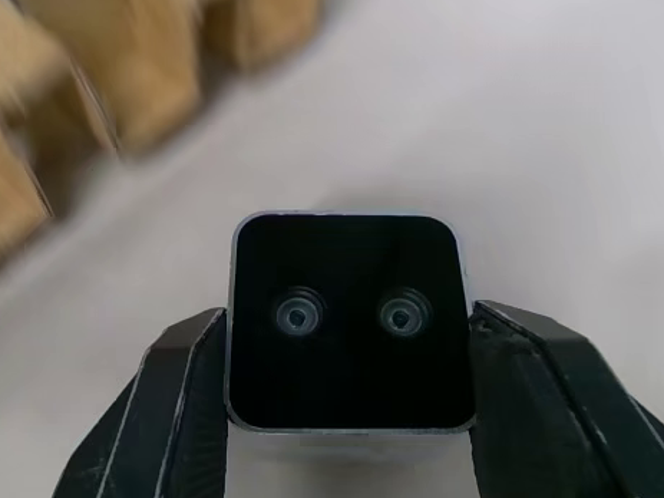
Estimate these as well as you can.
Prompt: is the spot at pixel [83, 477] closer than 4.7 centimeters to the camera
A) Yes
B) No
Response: B

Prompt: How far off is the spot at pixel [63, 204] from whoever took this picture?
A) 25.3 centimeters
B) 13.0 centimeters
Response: B

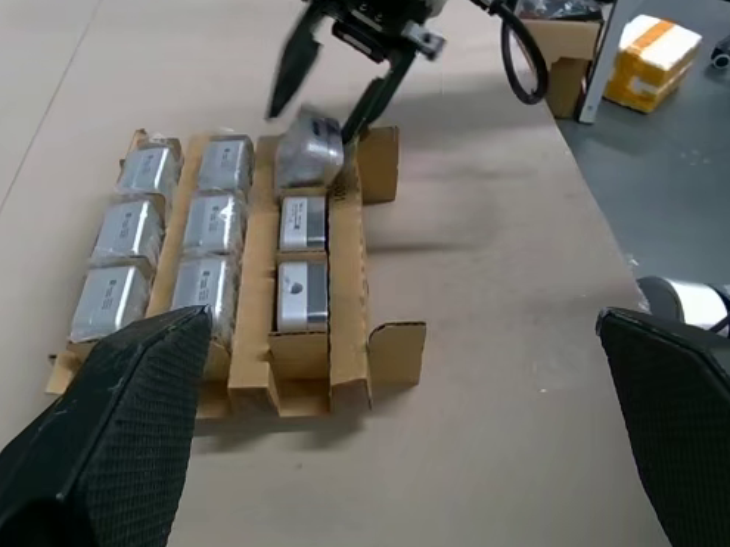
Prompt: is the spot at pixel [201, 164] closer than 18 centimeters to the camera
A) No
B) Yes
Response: A

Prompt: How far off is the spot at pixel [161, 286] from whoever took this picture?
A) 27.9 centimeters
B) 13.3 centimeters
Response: A

